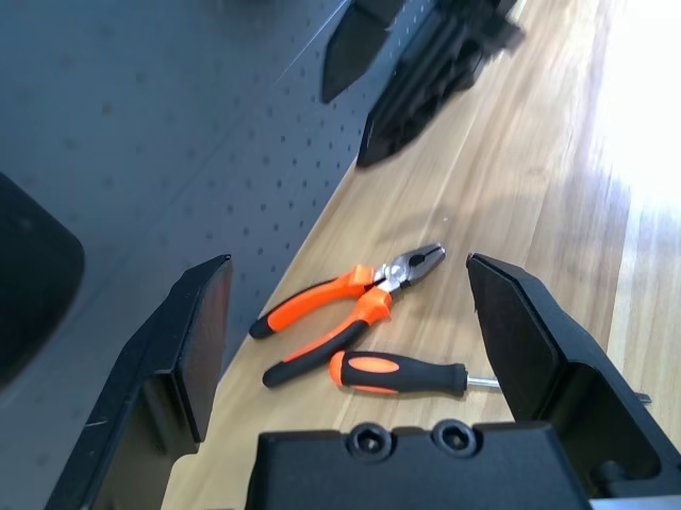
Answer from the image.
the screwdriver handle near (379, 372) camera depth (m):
0.258
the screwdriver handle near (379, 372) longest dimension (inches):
3.3
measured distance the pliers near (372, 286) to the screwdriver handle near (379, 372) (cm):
7.4
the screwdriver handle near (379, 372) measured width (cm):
2.2
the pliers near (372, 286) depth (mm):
312
